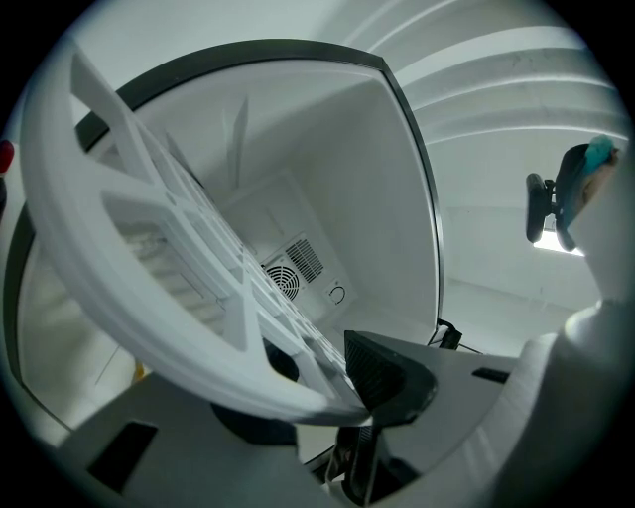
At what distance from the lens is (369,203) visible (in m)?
0.168

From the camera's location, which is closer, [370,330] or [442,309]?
[442,309]

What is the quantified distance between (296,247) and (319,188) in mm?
118

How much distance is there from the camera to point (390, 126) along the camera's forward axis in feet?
0.308

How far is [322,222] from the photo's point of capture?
281 millimetres

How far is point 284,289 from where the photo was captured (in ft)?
0.906

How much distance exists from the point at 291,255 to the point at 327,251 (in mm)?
80

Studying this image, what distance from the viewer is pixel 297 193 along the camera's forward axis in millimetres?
261

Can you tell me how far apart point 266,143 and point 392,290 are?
10.83 inches

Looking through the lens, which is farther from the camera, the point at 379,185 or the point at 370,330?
the point at 370,330

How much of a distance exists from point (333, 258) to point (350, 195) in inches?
6.51

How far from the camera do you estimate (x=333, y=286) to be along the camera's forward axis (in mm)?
340

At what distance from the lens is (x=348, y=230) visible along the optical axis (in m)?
0.236

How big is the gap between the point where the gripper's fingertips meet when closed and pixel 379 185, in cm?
14.3

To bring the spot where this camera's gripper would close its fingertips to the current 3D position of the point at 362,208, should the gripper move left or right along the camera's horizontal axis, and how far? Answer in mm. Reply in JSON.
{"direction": "right", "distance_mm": 47}

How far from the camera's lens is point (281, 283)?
27.3 cm

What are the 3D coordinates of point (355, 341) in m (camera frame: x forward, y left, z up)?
(0.079, -0.021, -0.050)

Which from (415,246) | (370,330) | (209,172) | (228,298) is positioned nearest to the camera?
(228,298)

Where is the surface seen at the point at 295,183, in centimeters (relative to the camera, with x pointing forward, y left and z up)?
(25.1, 4.3, 13.2)

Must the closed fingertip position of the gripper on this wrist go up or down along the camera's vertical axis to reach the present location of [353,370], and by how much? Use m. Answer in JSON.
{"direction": "down", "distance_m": 0.021}

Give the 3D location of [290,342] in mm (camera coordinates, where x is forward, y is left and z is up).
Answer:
(68, 15, -43)

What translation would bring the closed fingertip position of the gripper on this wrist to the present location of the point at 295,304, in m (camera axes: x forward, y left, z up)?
(0.187, 0.058, -0.045)

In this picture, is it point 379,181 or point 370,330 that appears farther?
point 370,330

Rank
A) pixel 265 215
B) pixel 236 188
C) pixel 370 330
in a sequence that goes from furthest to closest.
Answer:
pixel 370 330
pixel 265 215
pixel 236 188

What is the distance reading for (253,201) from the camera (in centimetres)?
23.0

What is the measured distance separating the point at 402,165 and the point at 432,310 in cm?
21.7

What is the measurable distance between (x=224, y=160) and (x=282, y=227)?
17.2 cm
